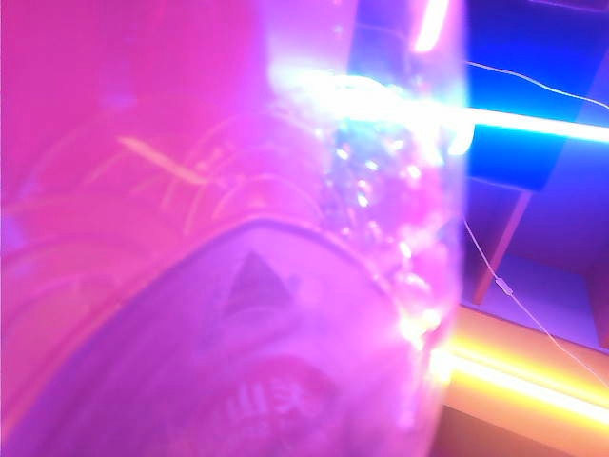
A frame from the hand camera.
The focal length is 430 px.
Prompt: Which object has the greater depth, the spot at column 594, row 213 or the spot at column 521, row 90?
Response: spot at column 594, row 213

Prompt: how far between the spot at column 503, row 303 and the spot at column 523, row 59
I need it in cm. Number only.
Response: 82

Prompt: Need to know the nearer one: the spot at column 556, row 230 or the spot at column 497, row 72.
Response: spot at column 497, row 72

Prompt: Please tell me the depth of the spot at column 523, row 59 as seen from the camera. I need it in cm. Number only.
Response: 95

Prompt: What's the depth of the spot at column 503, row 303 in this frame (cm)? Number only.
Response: 146

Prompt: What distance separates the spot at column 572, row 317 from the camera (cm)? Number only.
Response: 143

